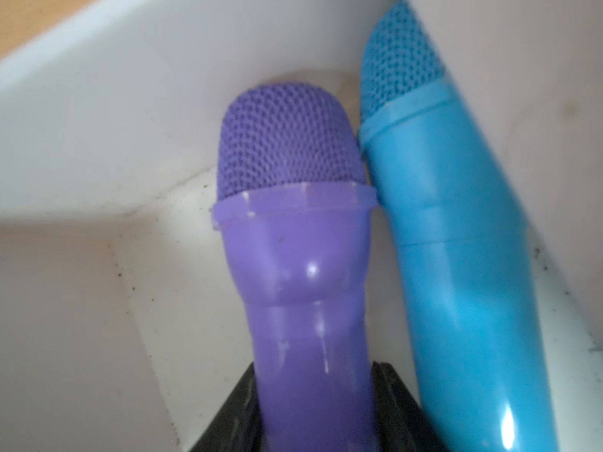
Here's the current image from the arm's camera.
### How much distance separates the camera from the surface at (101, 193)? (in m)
0.088 metres.

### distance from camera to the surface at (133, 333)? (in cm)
11.6 centimetres.

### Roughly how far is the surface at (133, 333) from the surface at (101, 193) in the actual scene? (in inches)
2.4 inches.

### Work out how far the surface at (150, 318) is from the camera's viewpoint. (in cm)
11.7 centimetres.

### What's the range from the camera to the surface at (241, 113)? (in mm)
73 millimetres.

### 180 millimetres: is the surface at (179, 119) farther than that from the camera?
No.

